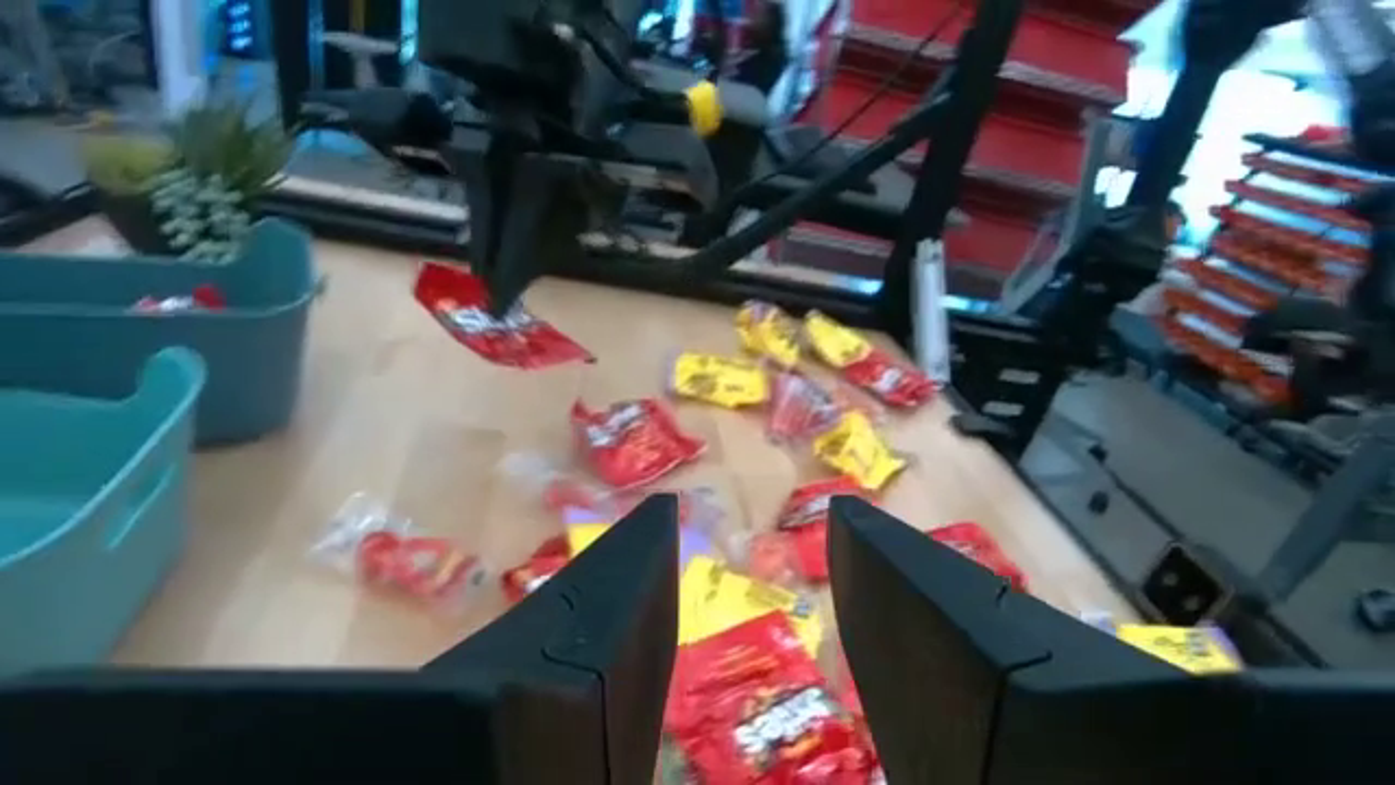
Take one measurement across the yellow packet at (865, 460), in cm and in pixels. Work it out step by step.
True size: about 5.4 cm
Endpoints: (832, 426), (886, 483)
Apparent size = sqrt((886 - 832)^2 + (483 - 426)^2) = 79 px
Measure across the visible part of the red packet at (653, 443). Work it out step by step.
True size: about 8.0 cm
Endpoints: (579, 446), (701, 442)
Apparent size = sqrt((701 - 579)^2 + (446 - 442)^2) = 122 px
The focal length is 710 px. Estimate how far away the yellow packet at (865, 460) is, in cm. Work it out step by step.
Depth = focal length * true size / apparent size = 710 * 5.4 / 79 = 48.5 cm
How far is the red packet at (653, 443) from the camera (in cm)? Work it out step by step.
Depth = focal length * true size / apparent size = 710 * 8.0 / 122 = 46.6 cm
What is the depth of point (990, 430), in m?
0.584
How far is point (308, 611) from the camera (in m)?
0.281
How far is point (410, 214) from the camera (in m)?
0.704
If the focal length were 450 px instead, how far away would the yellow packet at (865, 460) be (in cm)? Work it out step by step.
Depth = focal length * true size / apparent size = 450 * 5.4 / 79 = 30.8 cm
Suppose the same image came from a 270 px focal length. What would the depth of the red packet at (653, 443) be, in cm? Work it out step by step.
Depth = focal length * true size / apparent size = 270 * 8.0 / 122 = 17.7 cm
